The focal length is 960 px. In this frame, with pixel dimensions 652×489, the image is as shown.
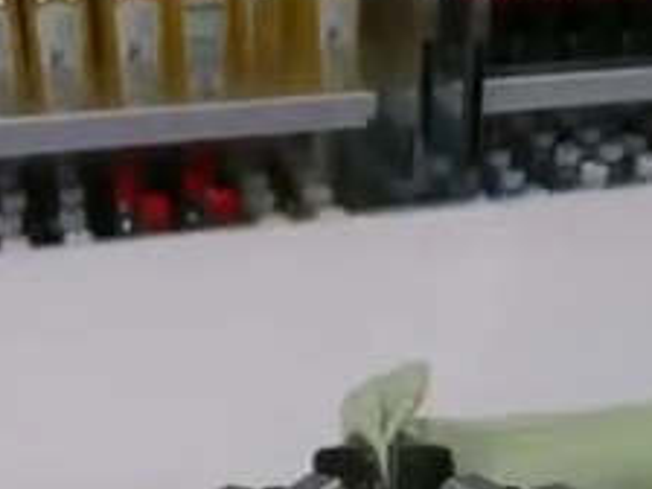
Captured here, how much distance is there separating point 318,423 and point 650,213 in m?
0.31

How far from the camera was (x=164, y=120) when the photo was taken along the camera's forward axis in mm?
996

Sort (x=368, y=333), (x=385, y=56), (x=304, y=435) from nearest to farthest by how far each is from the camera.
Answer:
(x=304, y=435), (x=368, y=333), (x=385, y=56)

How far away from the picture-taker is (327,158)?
124.1 cm

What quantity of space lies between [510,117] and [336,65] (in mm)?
398

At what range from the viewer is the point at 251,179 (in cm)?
119.8

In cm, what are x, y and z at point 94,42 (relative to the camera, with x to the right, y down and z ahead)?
(-23.8, -20.8, 98.1)

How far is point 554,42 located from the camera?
1136mm

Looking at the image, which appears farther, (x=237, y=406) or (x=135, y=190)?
(x=135, y=190)

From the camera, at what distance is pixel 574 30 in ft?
3.75

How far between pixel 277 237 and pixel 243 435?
18.6cm

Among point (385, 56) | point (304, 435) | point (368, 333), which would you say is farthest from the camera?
point (385, 56)

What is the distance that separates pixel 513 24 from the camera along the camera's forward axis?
3.639 ft

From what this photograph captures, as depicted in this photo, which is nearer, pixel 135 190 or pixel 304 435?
pixel 304 435

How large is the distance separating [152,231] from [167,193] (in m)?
0.08

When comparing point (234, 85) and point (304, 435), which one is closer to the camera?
point (304, 435)

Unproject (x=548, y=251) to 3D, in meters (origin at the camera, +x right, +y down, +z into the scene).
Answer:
(0.130, 0.004, 0.561)

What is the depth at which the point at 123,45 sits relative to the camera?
0.97 meters

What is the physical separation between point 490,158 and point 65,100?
0.59m

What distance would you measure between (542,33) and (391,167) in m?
0.25

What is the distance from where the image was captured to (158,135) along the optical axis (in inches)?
39.36

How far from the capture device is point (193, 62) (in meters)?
1.00

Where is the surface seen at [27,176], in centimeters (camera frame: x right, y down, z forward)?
(-36.5, -8.4, 117.2)
